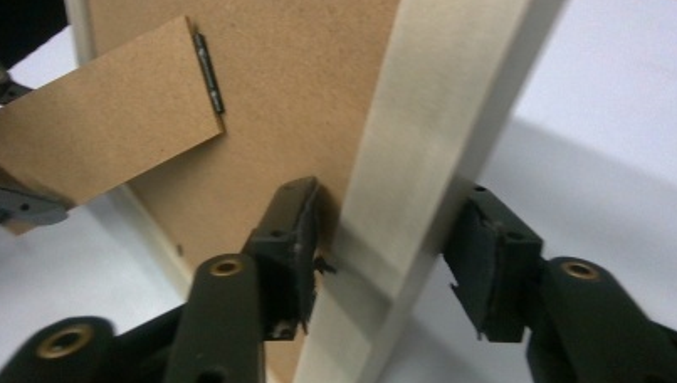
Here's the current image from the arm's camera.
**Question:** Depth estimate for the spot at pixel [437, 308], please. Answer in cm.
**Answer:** 17.7

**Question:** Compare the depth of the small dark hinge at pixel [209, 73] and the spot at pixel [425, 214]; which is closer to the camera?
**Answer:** spot at pixel [425, 214]

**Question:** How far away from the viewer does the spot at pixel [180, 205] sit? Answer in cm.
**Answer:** 20.7

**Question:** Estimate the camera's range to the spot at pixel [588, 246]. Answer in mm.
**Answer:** 173

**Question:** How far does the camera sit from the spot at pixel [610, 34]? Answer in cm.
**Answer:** 23.0

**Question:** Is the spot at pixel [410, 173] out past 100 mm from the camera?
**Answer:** no

